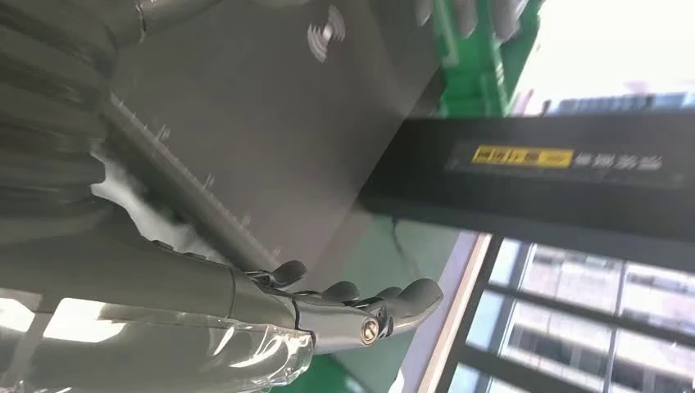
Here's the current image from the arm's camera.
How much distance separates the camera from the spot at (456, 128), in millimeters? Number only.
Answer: 420
